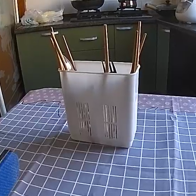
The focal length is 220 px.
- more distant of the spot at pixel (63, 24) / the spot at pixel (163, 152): The spot at pixel (63, 24).
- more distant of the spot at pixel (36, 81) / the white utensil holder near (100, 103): The spot at pixel (36, 81).
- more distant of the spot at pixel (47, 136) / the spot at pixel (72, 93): The spot at pixel (47, 136).
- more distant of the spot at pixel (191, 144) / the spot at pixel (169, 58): The spot at pixel (169, 58).
